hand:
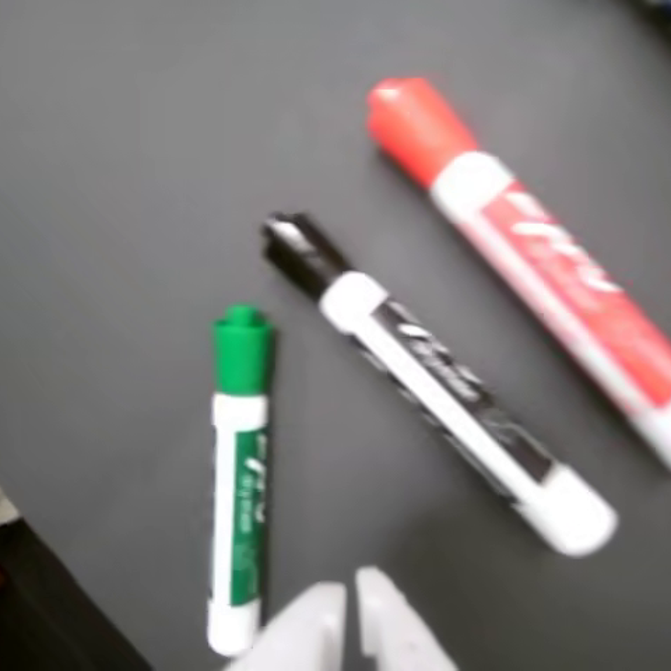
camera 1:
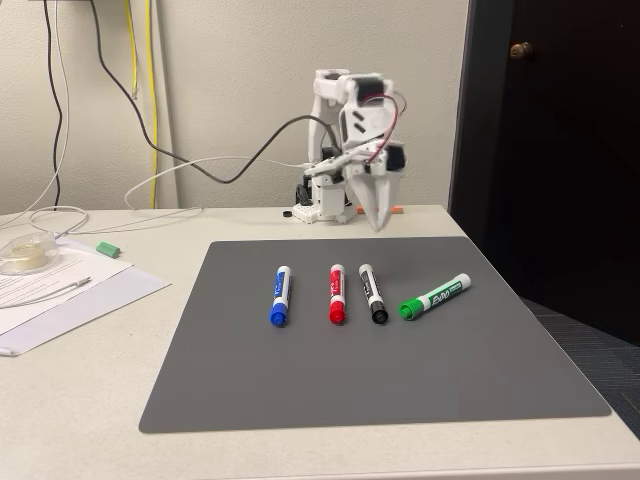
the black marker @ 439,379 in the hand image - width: 2 cm
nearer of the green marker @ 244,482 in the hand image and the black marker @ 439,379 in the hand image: the black marker
